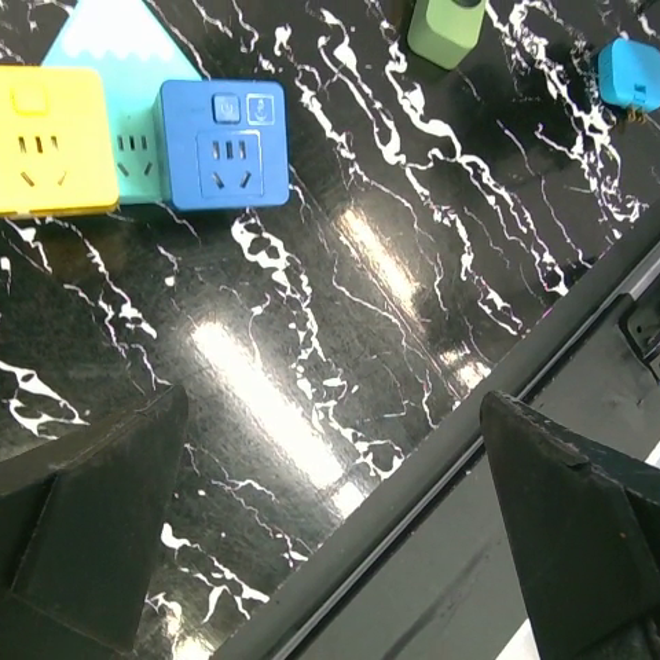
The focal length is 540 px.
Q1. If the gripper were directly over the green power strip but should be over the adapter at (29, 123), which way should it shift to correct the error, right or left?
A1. Left.

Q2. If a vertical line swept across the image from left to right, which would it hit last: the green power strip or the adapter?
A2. The green power strip.

